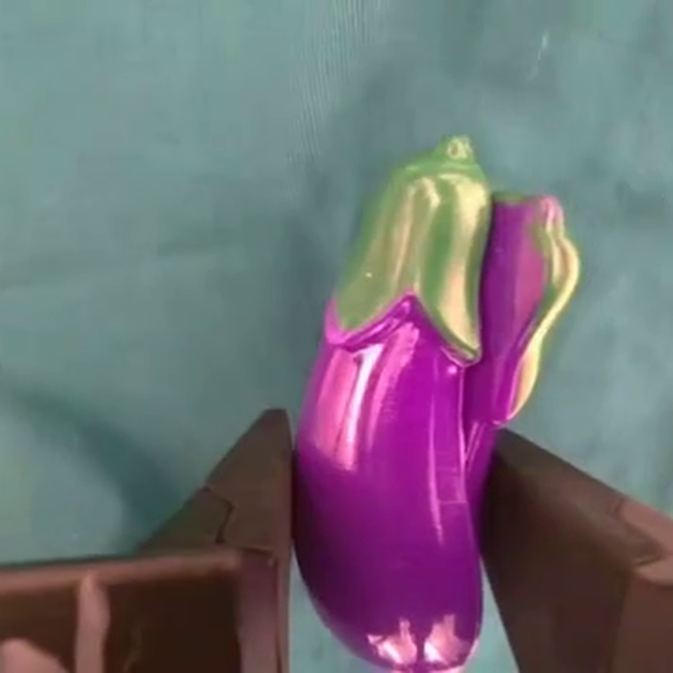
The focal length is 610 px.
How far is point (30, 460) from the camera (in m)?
0.14
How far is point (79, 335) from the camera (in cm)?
13.5
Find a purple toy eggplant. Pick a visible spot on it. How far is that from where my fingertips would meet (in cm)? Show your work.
Where the fingertips would meet: at (384, 447), depth: about 10.9 cm
Purple toy eggplant: at (453, 292), depth: about 7.8 cm
Ahead = object depth - fingertip depth = 7.8 - 10.9 = -3.1 cm
Right of the fingertips: about 0.6 cm
Down from the fingertips: about -2.5 cm
Distance = sqrt(ahead^2 + right^2 + down^2) = sqrt((-3.1)^2 + 0.6^2 + (-2.5)^2) = 4.0 cm
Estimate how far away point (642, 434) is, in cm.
12.4
